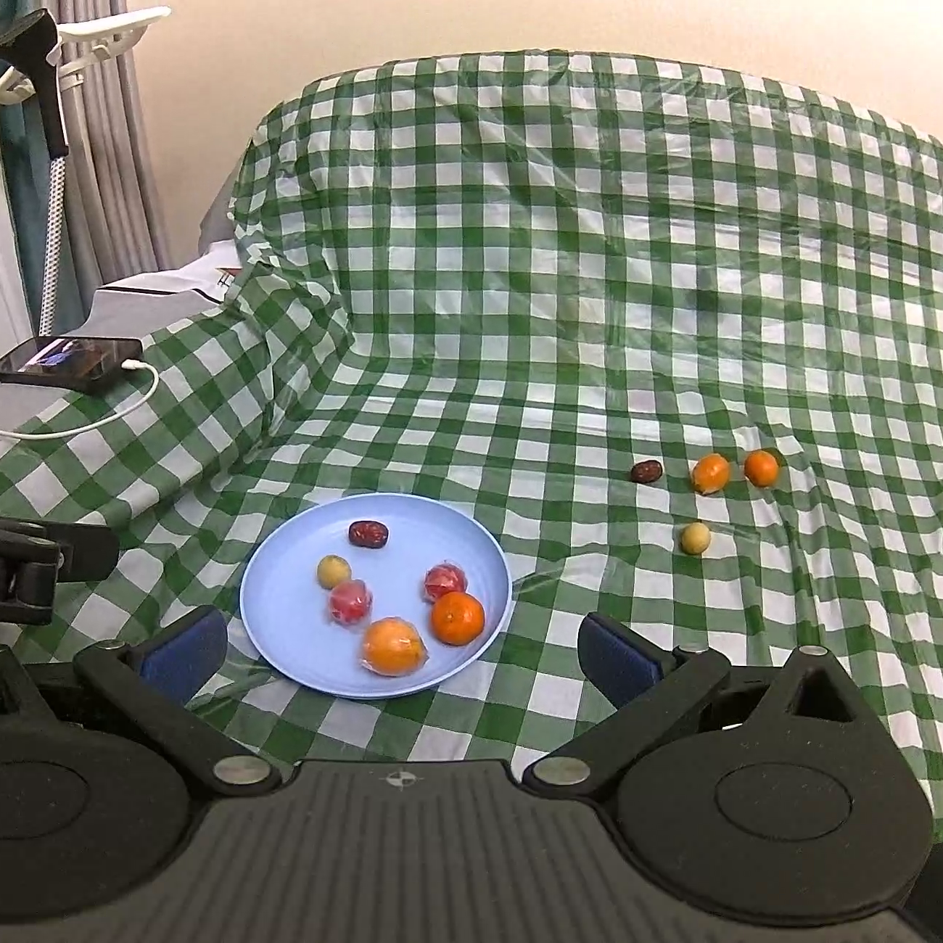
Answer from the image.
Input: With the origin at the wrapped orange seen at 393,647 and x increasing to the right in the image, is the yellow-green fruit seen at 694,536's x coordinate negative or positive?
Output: positive
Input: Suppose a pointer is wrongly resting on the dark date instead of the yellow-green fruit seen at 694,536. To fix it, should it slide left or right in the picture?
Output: right
